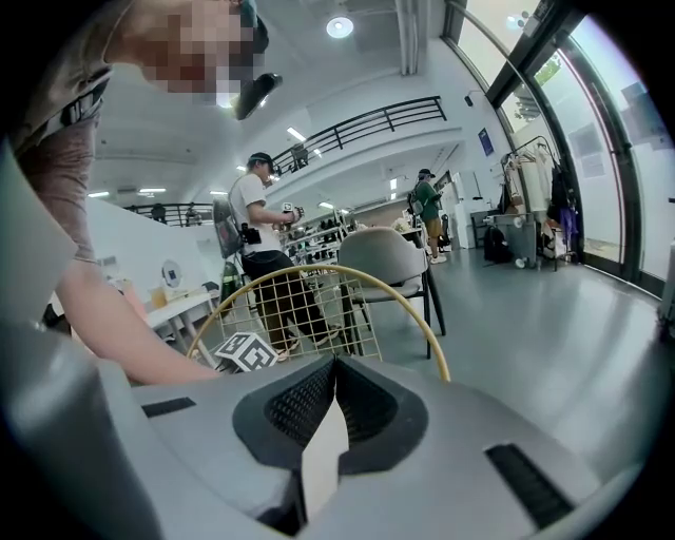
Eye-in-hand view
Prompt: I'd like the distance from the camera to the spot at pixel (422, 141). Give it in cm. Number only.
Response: 262.7

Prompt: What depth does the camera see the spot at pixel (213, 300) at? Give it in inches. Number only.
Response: 117.3

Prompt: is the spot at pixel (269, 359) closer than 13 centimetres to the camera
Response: Nope.

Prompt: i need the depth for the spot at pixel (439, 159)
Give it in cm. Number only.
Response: 382.2

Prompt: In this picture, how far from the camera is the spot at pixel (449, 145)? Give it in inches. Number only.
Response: 104.7

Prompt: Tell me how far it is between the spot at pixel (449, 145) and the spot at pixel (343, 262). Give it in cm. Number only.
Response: 437.7

